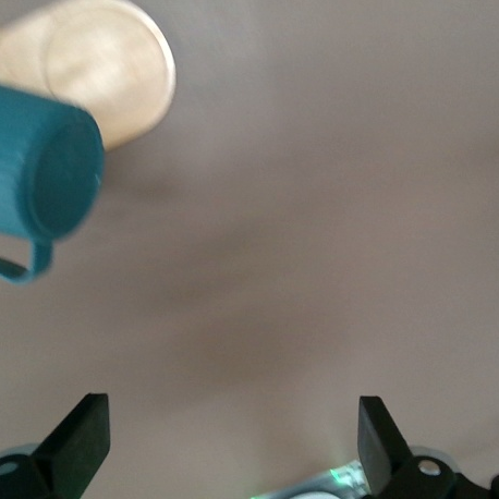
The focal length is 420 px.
### Q: fingertip offset to the mug at (9, 160) in gripper frame?
108 millimetres left, 97 millimetres up and 40 millimetres forward.

